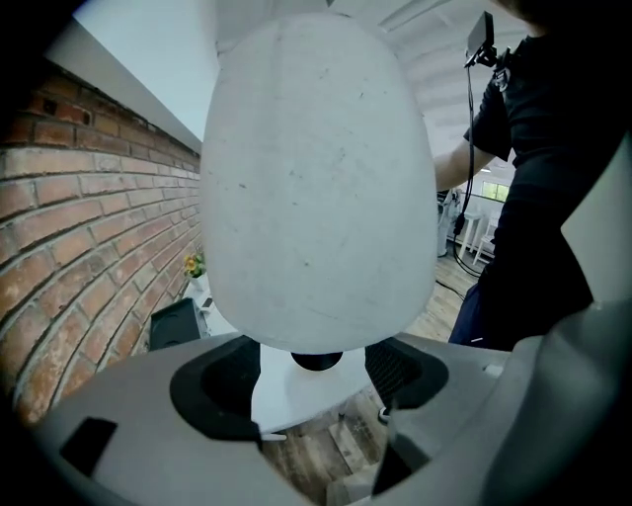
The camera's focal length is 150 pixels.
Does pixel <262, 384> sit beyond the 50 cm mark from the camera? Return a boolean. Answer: False
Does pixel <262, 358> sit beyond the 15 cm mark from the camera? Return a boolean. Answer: True
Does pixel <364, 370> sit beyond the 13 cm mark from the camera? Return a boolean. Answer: True
